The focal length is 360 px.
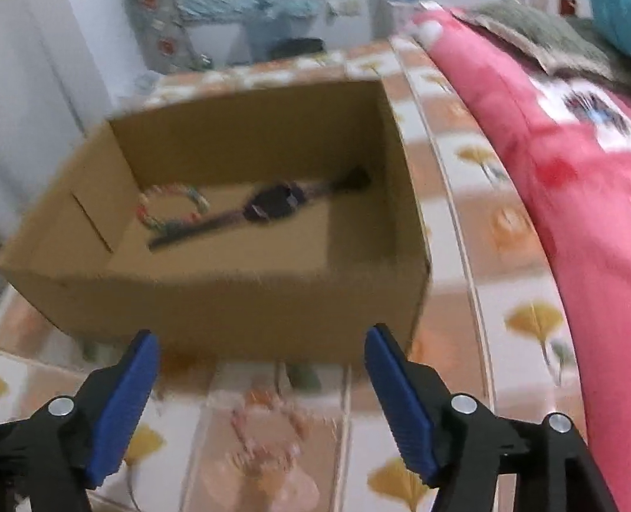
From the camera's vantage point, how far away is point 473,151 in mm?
365

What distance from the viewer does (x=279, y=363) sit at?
0.839 feet

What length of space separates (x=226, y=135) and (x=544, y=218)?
32.9 centimetres

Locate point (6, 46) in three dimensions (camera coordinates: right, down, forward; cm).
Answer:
(-130.4, -93.1, 94.5)

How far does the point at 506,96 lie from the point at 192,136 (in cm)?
39.9

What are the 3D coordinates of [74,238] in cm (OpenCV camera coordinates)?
(-22.9, -1.5, 29.2)

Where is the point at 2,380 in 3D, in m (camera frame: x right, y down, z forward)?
(-0.314, 0.135, 0.253)

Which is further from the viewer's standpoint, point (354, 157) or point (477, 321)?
point (354, 157)

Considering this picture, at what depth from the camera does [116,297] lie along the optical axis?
0.198m

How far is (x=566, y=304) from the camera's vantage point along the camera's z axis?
23.7 centimetres

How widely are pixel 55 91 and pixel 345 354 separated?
1896mm

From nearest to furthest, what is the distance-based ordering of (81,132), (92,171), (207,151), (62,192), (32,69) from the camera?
1. (62,192)
2. (92,171)
3. (207,151)
4. (32,69)
5. (81,132)

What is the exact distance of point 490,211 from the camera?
1.017 ft

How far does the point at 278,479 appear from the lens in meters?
0.204

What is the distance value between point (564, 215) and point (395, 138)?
185 mm

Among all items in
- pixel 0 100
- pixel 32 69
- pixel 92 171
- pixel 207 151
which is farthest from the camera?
pixel 32 69

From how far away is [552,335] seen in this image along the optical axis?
0.224 m

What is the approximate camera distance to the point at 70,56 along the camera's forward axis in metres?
1.271

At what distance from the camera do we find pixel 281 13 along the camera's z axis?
1.636 m

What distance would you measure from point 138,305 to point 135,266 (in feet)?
0.497

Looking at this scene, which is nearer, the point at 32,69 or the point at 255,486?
the point at 255,486

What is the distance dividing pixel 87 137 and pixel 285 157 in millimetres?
215
